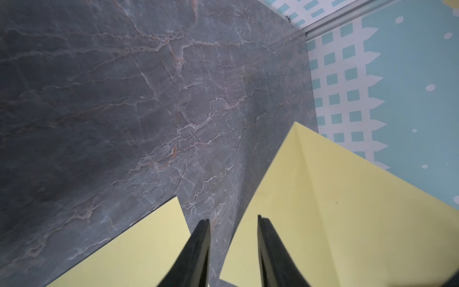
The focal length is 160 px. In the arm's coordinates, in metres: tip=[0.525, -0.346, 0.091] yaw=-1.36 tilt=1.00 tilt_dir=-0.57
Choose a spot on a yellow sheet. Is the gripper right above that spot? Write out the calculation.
Yellow sheet: at (134, 260)
Going straight down, the gripper lands at: (173, 210)
Gap right in the picture ~ -0.028 m
Gap up in the picture ~ -0.029 m
Picture right, in the arm's axes = (cos(yaw), sin(yaw)) = (cos(-1.36), sin(-1.36)) = (0.209, -0.978)
Picture up, in the arm's axes = (-sin(yaw), cos(yaw)) = (0.978, 0.209)
Move = gap right * picture right + gap up * picture up = -0.028 * (0.209, -0.978) + (-0.029) * (0.978, 0.209) = (-0.034, 0.021) m
Target = tip + move = (0.525, -0.346) + (-0.034, 0.021) = (0.491, -0.325) m
Length of the move = sqrt((-0.034)**2 + 0.021**2) = 0.040 m
Lined up (within 0.02 m)? 0.040 >= 0.02, so no
